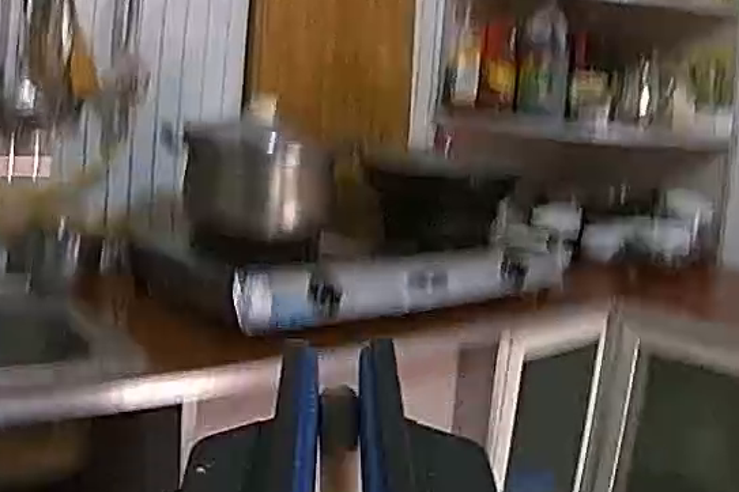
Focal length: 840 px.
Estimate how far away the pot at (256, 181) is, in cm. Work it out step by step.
Actual span ≈ 22.8 cm
Edges: (184, 170), (332, 170)
Span in pixels = 332 − 184 = 148 px
Distance from the camera = focal length × actual span / span in pixels = 840 × 22.8 / 148 = 129.4 cm
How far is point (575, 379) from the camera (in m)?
1.506
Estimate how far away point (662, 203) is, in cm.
197.0
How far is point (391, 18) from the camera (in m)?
1.854
